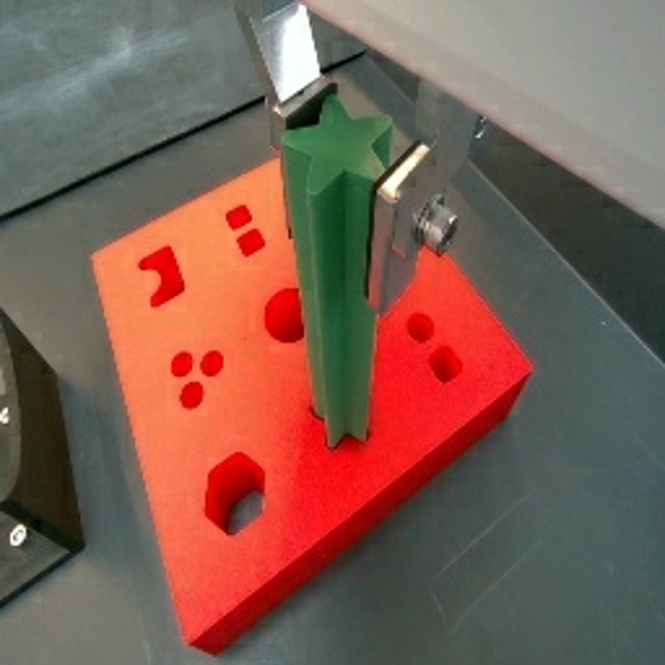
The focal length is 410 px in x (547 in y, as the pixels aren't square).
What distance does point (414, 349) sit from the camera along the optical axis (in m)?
0.26

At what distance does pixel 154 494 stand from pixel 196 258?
0.442 feet

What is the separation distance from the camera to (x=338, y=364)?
0.18 metres

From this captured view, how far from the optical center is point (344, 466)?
0.23 m

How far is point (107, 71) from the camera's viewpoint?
1.368 feet

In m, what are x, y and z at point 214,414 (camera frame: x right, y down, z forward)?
(-0.067, 0.037, 0.246)

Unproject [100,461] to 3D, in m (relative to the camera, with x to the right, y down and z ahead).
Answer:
(-0.160, 0.069, 0.287)

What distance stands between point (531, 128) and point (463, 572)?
23.1cm

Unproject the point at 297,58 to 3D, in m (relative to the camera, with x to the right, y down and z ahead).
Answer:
(-0.009, -0.065, 0.128)

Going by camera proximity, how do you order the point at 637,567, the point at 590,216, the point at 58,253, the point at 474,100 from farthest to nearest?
the point at 58,253, the point at 590,216, the point at 637,567, the point at 474,100

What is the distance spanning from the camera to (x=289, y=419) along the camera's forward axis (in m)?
0.24

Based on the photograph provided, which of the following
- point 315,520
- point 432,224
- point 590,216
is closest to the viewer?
point 432,224

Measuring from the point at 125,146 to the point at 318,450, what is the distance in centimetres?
34.2

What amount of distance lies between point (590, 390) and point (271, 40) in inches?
11.62

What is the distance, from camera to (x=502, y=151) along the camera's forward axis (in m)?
0.38

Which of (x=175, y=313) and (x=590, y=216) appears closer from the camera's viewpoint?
(x=175, y=313)

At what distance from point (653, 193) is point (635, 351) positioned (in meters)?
0.31

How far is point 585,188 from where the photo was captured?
12.57 inches

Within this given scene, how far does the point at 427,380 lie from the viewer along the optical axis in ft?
0.83

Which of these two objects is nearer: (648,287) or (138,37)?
(648,287)

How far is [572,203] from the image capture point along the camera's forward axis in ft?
1.09

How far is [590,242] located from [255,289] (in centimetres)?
27.1

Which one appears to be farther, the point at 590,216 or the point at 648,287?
the point at 590,216
